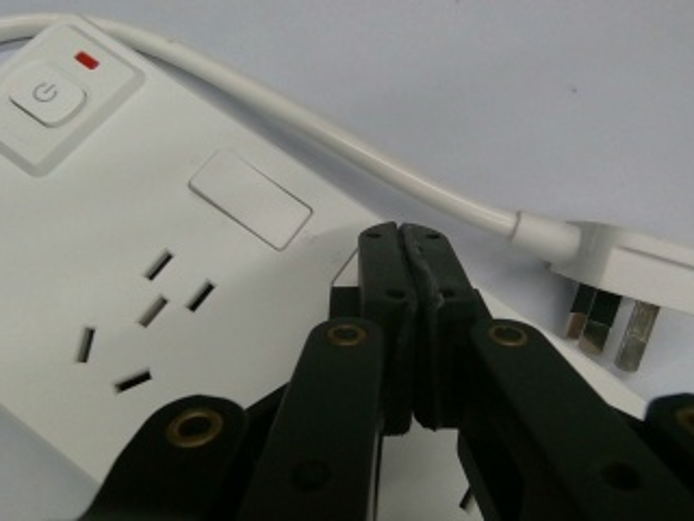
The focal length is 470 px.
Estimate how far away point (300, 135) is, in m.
0.153
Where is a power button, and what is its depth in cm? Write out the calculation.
Position in the image: (46, 94)
Edges: (29, 113), (62, 73)
Span in pixels = sqrt((62 - 29)^2 + (113 - 73)^2) = 52 px
True span: about 1.3 cm
Distance = focal length * true span / span in pixels = 470 * 1.3 / 52 = 11.8 cm
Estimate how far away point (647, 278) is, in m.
0.115
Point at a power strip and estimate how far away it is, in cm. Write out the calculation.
Position in the image: (131, 248)
Edges: (0, 402), (205, 103)
Span in pixels = sqrt((205 - 0)^2 + (402 - 103)^2) = 363 px
True span: about 8.4 cm
Distance = focal length * true span / span in pixels = 470 * 8.4 / 363 = 10.9 cm
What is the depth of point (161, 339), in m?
0.106
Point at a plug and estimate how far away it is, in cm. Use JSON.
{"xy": [630, 265], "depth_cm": 11.5}
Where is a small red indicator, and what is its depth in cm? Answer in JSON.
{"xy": [83, 57], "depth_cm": 12.3}
